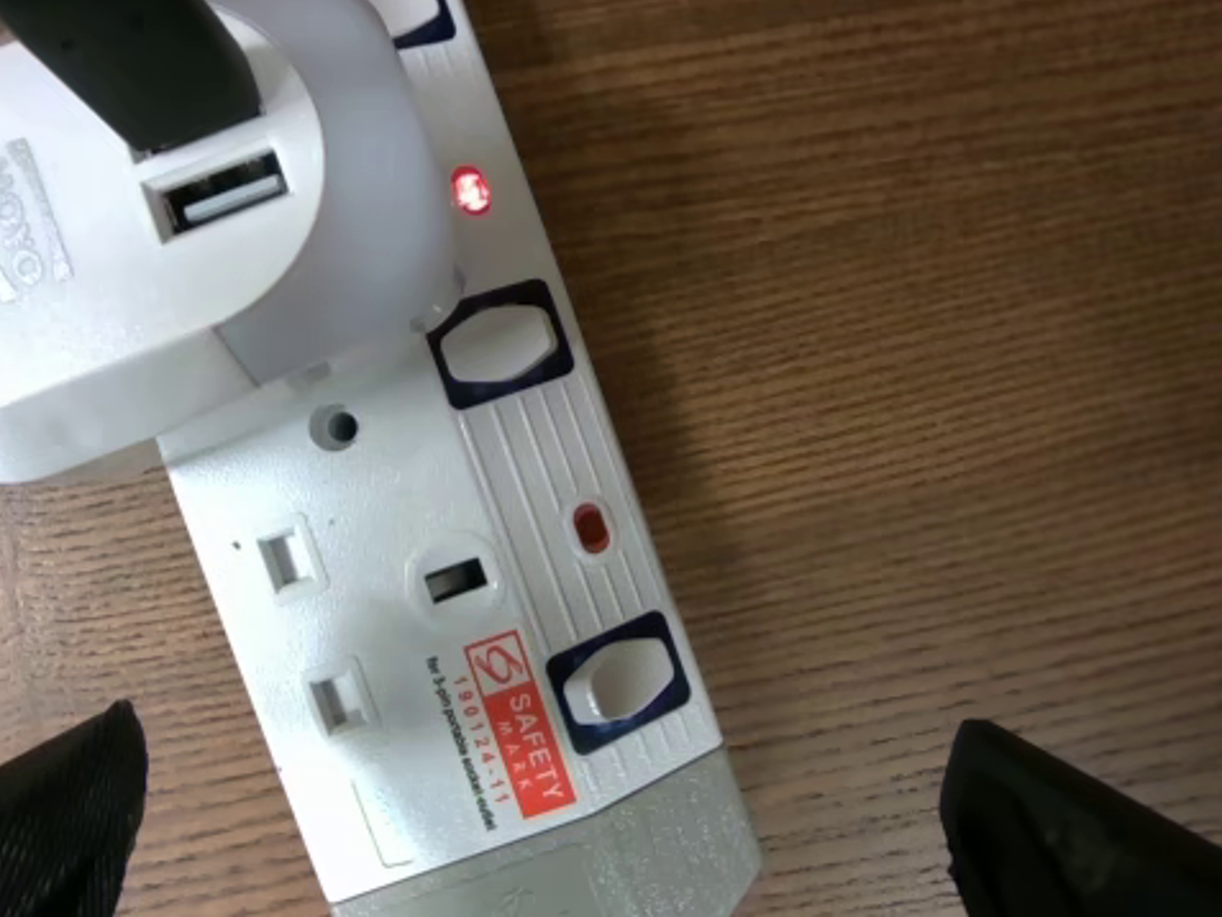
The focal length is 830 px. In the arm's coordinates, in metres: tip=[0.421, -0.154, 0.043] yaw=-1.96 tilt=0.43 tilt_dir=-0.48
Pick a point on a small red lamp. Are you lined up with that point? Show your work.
Small red lamp: at (472, 190)
Going straight down, the gripper lands at: (537, 690)
Error right in the picture ≈ -0.010 m
Error up in the picture ≈ 0.072 m
Picture right, in the arm's axes = (cos(yaw), sin(yaw)) = (cos(-1.96), sin(-1.96)) = (-0.379, -0.925)
Picture up, in the arm's axes = (-sin(yaw), cos(yaw)) = (0.925, -0.379)
Move = error right * picture right + error up * picture up = -0.010 * (-0.379, -0.925) + 0.072 * (0.925, -0.379) = (0.070, -0.018) m
Goal = tip + move = (0.421, -0.154) + (0.070, -0.018) = (0.491, -0.172) m
Distance to move = sqrt(0.070^2 + (-0.018)^2) = 0.072 m
Lined up (within 0.02 m)? 0.072 >= 0.02, so no
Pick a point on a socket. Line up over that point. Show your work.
Socket: at (452, 559)
Going straight down, the gripper lands at: (537, 690)
Error right in the picture ≈ -0.012 m
Error up in the picture ≈ 0.019 m
Picture right, in the arm's axes = (cos(yaw), sin(yaw)) = (cos(-1.96), sin(-1.96)) = (-0.379, -0.925)
Picture up, in the arm's axes = (-sin(yaw), cos(yaw)) = (0.925, -0.379)
Move = error right * picture right + error up * picture up = -0.012 * (-0.379, -0.925) + 0.019 * (0.925, -0.379) = (0.022, 0.004) m
Goal = tip + move = (0.421, -0.154) + (0.022, 0.004) = (0.443, -0.150) m
Distance to move = sqrt(0.022^2 + 0.004^2) = 0.022 m
Already lined up (within 0.02 m)? 0.022 >= 0.02, so no
